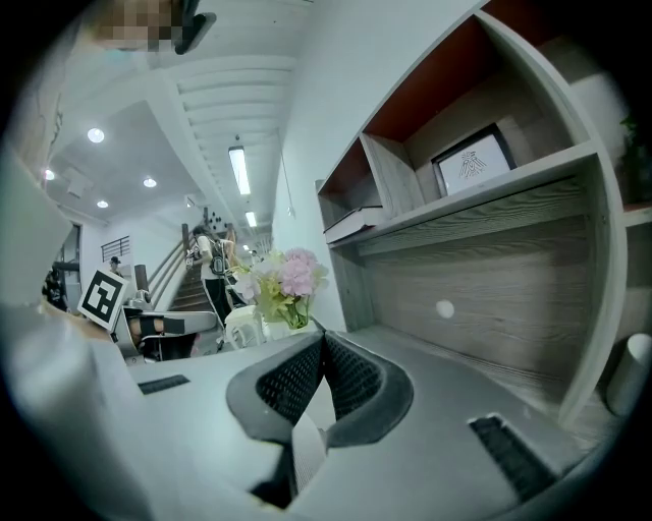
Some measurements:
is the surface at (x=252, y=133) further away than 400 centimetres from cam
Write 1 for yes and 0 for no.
0
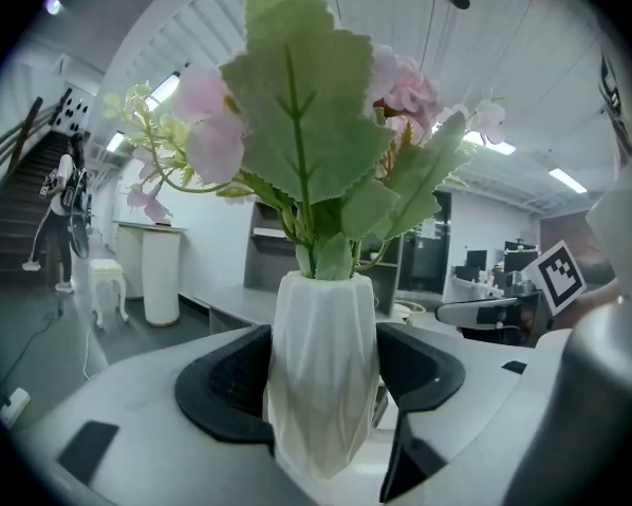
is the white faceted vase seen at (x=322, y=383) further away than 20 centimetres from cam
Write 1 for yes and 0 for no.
0
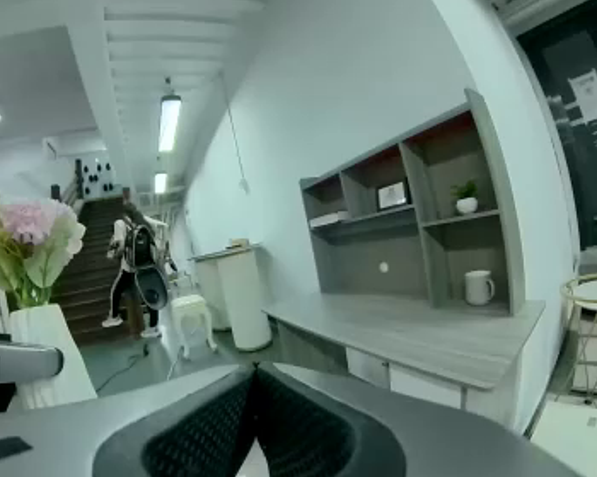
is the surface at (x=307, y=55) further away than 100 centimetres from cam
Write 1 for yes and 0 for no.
1
